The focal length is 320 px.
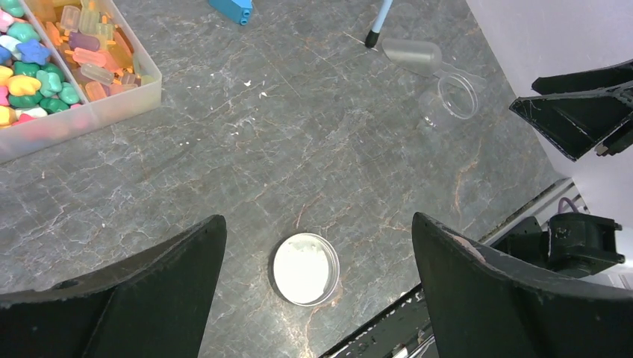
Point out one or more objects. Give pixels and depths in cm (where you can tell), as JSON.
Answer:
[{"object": "scoop", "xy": [415, 54], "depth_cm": 58.5}, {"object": "cup", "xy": [457, 95], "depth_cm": 62.6}, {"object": "round clear lid", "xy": [304, 268]}]

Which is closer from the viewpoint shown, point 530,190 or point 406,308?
point 406,308

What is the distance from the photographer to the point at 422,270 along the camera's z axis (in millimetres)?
133

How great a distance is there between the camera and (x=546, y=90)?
377 mm

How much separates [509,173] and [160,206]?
0.615 metres

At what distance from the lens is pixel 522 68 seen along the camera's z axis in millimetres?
725

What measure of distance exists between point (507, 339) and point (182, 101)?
15.73 inches

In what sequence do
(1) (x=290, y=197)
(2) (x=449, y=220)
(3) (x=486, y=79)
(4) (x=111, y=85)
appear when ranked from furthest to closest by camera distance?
(3) (x=486, y=79) > (2) (x=449, y=220) > (1) (x=290, y=197) > (4) (x=111, y=85)

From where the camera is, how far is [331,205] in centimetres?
43.6

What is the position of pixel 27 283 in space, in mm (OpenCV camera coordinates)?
(-258, 91, 282)

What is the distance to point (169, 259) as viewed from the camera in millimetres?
95

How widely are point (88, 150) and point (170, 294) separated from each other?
31.2 centimetres

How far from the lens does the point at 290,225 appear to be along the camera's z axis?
40.2cm

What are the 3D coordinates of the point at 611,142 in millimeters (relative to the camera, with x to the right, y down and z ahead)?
(266, -35, 292)

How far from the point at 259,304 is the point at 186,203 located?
0.139m

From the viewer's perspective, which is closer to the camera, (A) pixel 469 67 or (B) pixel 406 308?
(B) pixel 406 308

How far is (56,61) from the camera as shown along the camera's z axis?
308mm

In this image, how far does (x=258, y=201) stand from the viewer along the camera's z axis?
393mm
